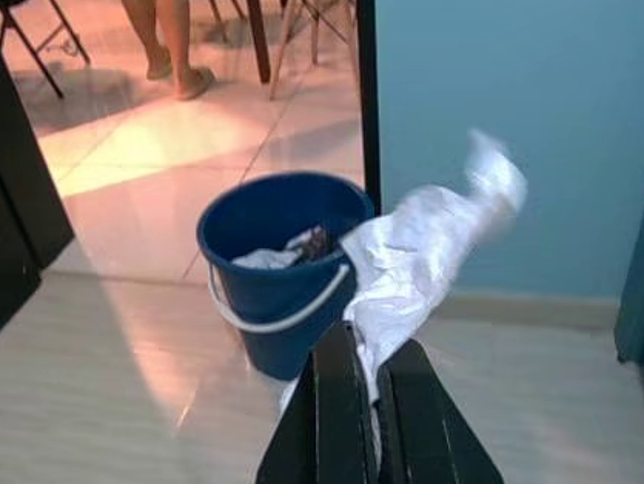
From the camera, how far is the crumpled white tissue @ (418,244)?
108 millimetres
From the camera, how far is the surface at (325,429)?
75 millimetres
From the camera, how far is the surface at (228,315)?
1010 millimetres
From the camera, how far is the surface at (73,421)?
1044 millimetres
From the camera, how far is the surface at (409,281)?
104 millimetres
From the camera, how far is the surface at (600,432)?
952 millimetres
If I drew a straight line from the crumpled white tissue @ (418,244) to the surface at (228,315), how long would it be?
925 millimetres
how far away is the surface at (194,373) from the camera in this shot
1115 millimetres
